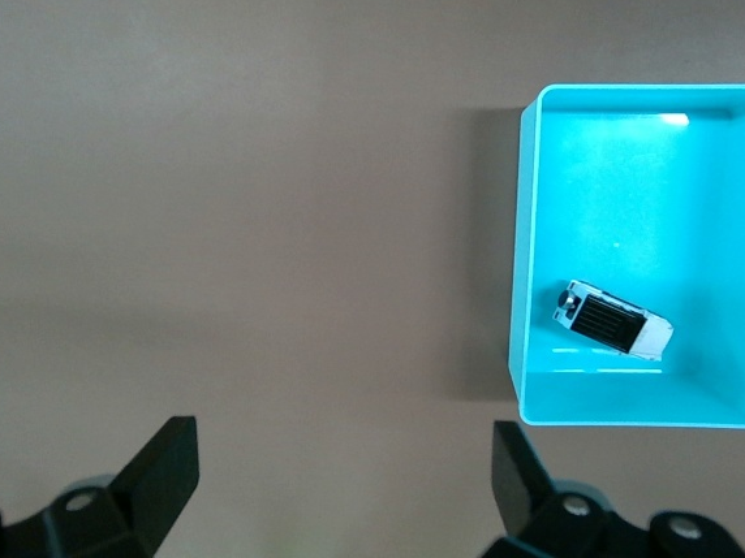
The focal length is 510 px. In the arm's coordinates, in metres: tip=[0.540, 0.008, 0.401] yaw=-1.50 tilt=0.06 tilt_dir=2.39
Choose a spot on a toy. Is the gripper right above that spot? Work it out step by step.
Toy: at (611, 320)
Spot straight below the gripper: (384, 248)
Gap right in the image ~ 0.229 m
Gap up in the image ~ -0.069 m
Image right, in the arm's axes = (cos(yaw), sin(yaw)) = (cos(-1.50), sin(-1.50)) = (0.071, -0.997)
Image up, in the arm's axes = (-sin(yaw), cos(yaw)) = (0.997, 0.071)
Move = gap right * image right + gap up * image up = 0.229 * (0.071, -0.997) + (-0.069) * (0.997, 0.071) = (-0.053, -0.233) m
Target = tip + move = (0.540, 0.008) + (-0.053, -0.233) = (0.487, -0.225) m
Length of the move = sqrt((-0.053)**2 + (-0.233)**2) = 0.239 m
Lined up (within 0.02 m)? 0.239 >= 0.02, so no
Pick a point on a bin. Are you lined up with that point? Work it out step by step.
Bin: at (525, 258)
Spot straight below the gripper: (384, 248)
Gap right in the image ~ 0.131 m
Gap up in the image ~ 0.002 m
Image right, in the arm's axes = (cos(yaw), sin(yaw)) = (cos(-1.50), sin(-1.50)) = (0.071, -0.997)
Image up, in the arm's axes = (-sin(yaw), cos(yaw)) = (0.997, 0.071)
Move = gap right * image right + gap up * image up = 0.131 * (0.071, -0.997) + 0.002 * (0.997, 0.071) = (0.011, -0.130) m
Target = tip + move = (0.540, 0.008) + (0.011, -0.130) = (0.551, -0.122) m
Length of the move = sqrt(0.011**2 + (-0.130)**2) = 0.130 m
Lined up (within 0.02 m)? 0.130 >= 0.02, so no
